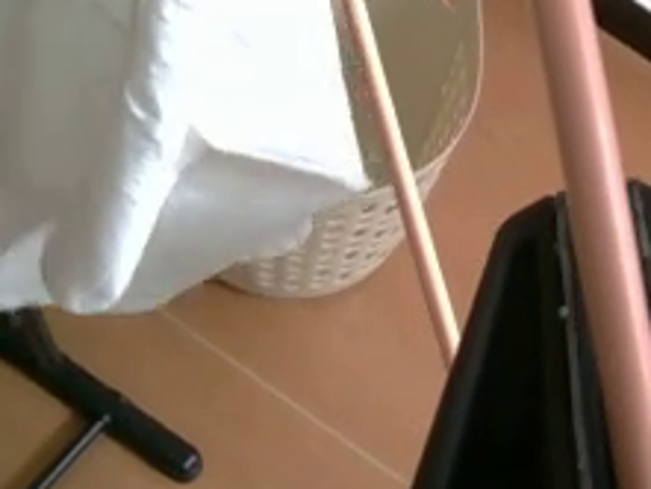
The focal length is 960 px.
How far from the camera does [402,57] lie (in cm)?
125.3

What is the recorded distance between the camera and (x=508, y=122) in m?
1.51

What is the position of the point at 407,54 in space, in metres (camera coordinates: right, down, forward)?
(0.111, -0.244, 1.246)

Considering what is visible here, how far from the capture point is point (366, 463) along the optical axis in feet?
4.01

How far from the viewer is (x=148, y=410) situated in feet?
4.10

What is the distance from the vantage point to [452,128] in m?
1.16

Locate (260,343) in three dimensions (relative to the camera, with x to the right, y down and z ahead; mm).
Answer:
(-77, 129, 1299)

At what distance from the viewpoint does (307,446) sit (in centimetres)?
123.1

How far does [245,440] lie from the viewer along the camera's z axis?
4.046 ft

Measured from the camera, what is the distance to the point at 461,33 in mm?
1161

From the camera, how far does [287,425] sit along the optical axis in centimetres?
124.4
